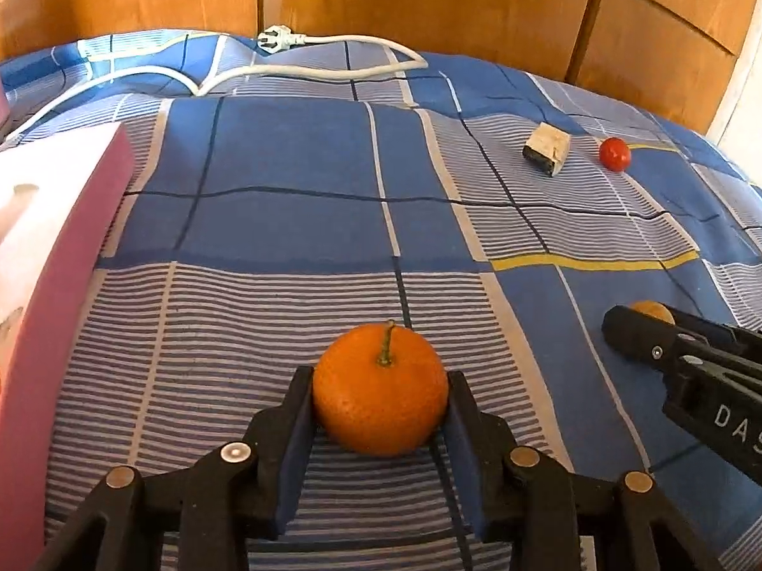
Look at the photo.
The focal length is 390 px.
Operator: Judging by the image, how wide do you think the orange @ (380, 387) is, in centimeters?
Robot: Something like 3.7 cm.
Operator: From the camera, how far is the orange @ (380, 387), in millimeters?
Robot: Close to 93 mm.
